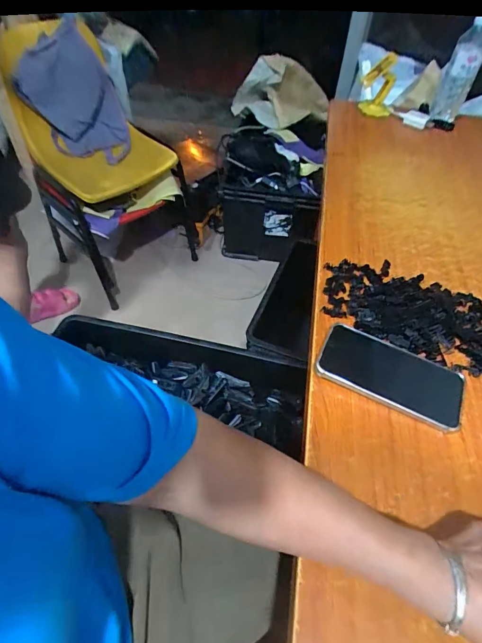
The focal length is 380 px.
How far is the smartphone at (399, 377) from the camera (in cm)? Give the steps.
Opposite edges: (321, 347), (462, 407)
Actual size parallel to the image plane ≈ 18.3 cm
Apparent size = sqrt((462 - 321)^2 + (407 - 347)^2) = 153 px
Distance from the camera = focal length * actual size / apparent size = 380 * 18.3 / 153 = 45.5 cm
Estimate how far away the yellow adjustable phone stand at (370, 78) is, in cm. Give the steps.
Opposite edges: (388, 53), (377, 118)
Actual size parallel to the image plane ≈ 17.4 cm
Apparent size = sqrt((388 - 377)^2 + (118 - 53)^2) = 66 px
Distance from the camera = focal length * actual size / apparent size = 380 * 17.4 / 66 = 100.2 cm
